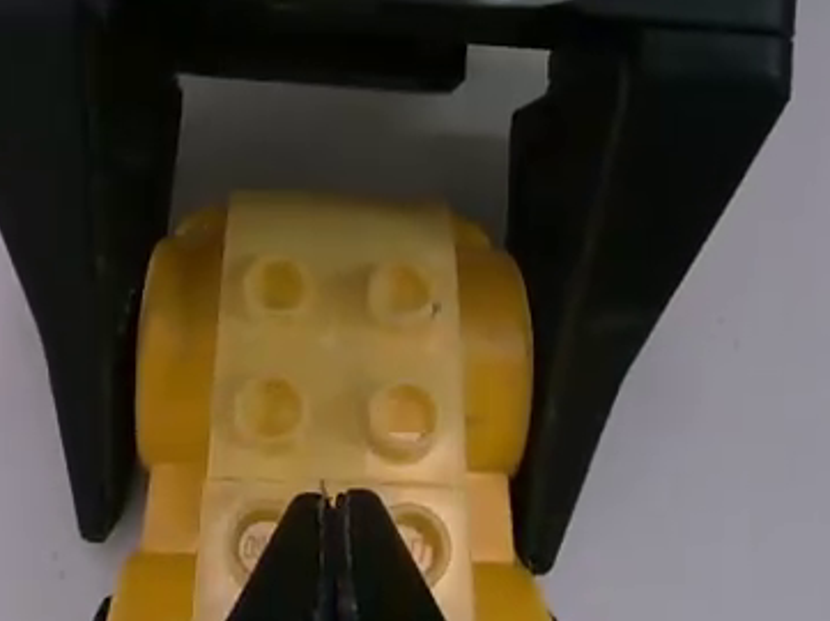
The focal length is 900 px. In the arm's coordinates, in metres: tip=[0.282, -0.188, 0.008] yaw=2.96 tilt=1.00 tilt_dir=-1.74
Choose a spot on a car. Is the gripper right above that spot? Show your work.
Car: pixel (334, 353)
Going straight down, the gripper lands at: (333, 610)
Gap right in the picture ~ 0.001 m
Gap up in the picture ~ 0.025 m
Picture right, in the arm's axes = (cos(yaw), sin(yaw)) = (cos(2.96), sin(2.96)) = (-0.984, 0.181)
Picture up, in the arm's axes = (-sin(yaw), cos(yaw)) = (-0.181, -0.984)
Move = gap right * picture right + gap up * picture up = 0.001 * (-0.984, 0.181) + 0.025 * (-0.181, -0.984) = (-0.006, -0.024) m
Target = tip + move = (0.282, -0.188) + (-0.006, -0.024) = (0.276, -0.212) m
Distance to move = sqrt((-0.006)**2 + (-0.024)**2) = 0.025 m
Lined up (within 0.02 m)? 0.025 >= 0.02, so no
